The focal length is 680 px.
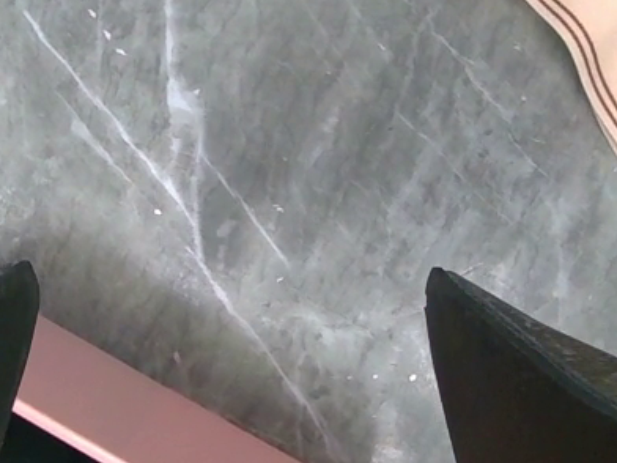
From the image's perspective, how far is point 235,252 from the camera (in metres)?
0.282

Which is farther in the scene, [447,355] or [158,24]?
[158,24]

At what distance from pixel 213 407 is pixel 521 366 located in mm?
213

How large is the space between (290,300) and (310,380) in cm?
3.5

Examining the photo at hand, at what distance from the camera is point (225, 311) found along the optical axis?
28.6cm

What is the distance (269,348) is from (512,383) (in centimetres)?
19.3

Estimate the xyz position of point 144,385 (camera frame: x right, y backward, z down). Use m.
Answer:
(-0.067, -0.274, 0.062)

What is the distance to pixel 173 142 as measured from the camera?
276 millimetres

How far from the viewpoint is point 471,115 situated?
27.2cm

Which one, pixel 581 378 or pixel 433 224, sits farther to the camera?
pixel 433 224

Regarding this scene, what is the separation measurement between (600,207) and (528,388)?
201 mm

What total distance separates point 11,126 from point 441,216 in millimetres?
182

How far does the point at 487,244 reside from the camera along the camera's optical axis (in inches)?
11.02

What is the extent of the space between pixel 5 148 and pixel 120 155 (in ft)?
0.164

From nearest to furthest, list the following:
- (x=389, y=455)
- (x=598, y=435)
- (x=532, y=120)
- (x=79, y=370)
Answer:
(x=598, y=435) → (x=79, y=370) → (x=532, y=120) → (x=389, y=455)

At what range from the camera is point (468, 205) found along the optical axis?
278 mm

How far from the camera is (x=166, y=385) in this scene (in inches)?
11.46

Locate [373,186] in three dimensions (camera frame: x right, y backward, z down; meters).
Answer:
(0.026, -0.277, -0.018)

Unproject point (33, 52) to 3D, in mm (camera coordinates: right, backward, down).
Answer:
(-114, -271, -74)

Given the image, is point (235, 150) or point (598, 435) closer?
point (598, 435)

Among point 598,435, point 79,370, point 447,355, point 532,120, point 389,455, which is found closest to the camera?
point 598,435

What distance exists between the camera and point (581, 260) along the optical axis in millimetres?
280

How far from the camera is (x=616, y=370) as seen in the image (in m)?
0.094
